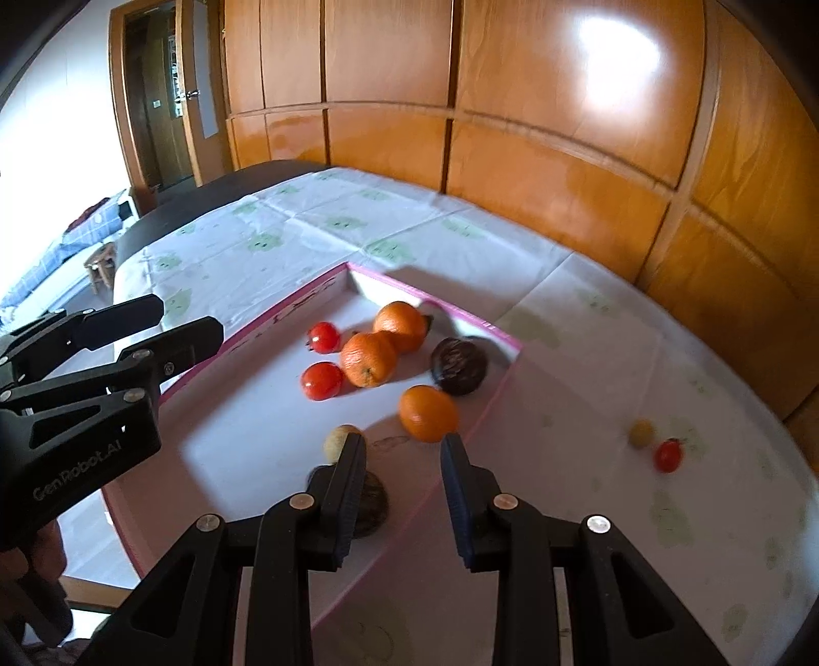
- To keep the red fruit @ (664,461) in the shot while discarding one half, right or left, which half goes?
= left
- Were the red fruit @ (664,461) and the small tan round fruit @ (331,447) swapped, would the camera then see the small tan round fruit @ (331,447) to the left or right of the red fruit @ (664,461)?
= right
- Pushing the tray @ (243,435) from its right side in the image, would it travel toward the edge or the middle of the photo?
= the edge
